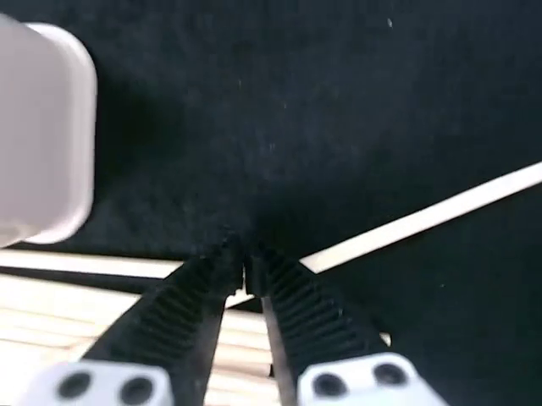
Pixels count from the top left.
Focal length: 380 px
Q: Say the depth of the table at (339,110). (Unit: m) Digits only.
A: 0.119
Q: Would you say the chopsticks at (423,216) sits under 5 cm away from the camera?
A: No.
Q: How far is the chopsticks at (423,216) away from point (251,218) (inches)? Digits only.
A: 2.1
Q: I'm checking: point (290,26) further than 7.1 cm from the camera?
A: Yes.
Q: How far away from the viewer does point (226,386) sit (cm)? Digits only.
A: 13.4
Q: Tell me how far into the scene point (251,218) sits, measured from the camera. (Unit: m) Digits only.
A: 0.128
